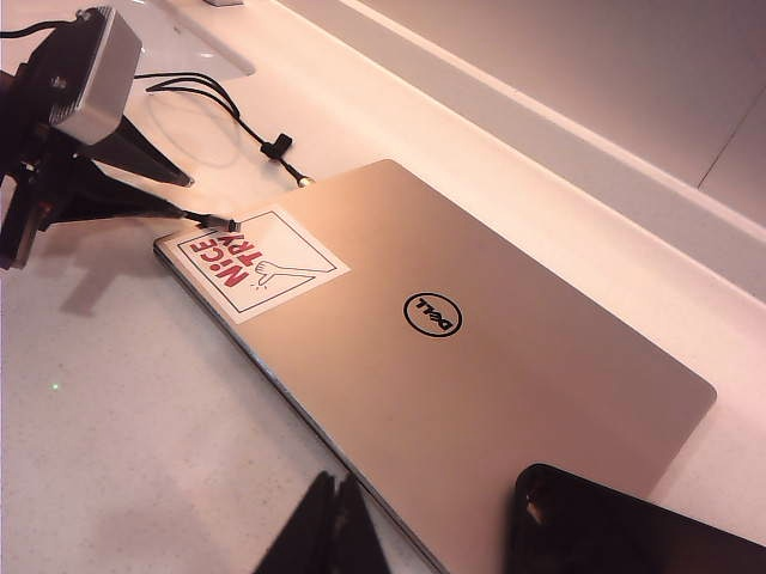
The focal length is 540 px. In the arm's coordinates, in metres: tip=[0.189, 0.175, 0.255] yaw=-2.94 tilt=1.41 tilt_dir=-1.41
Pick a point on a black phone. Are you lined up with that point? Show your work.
Black phone: at (622, 531)
Spot straight below the gripper: below the picture
Gap right in the picture ≈ 0.159 m
Gap up in the picture ≈ 0.079 m
Picture right, in the arm's axes = (cos(yaw), sin(yaw)) = (cos(-2.94), sin(-2.94)) = (-0.980, -0.200)
Picture up, in the arm's axes = (-sin(yaw), cos(yaw)) = (0.200, -0.980)
Move = gap right × picture right + gap up × picture up = 0.159 × (-0.980, -0.200) + 0.079 × (0.200, -0.980) = (-0.140, -0.109) m
New position = tip + move = (0.189, 0.175) + (-0.140, -0.109) = (0.049, 0.066) m
Distance to move = √((-0.140)² + (-0.109)²) = 0.177 m
Lined up (within 0.02 m)? 0.177 ≥ 0.02, so no
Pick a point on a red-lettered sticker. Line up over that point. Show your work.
Red-lettered sticker: at (257, 262)
Spot straight below the gripper: below the picture
Gap right in the picture ≈ -0.054 m
Gap up in the picture ≈ 0.241 m
Picture right, in the arm's axes = (cos(yaw), sin(yaw)) = (cos(-2.94), sin(-2.94)) = (-0.980, -0.200)
Picture up, in the arm's axes = (-sin(yaw), cos(yaw)) = (0.200, -0.980)
Move = gap right × picture right + gap up × picture up = -0.054 × (-0.980, -0.200) + 0.241 × (0.200, -0.980) = (0.101, -0.225) m
New position = tip + move = (0.189, 0.175) + (0.101, -0.225) = (0.290, -0.050) m
Distance to move = √(0.101² + (-0.225)²) = 0.247 m
Lined up before the move (within 0.02 m)? 0.247 ≥ 0.02, so no
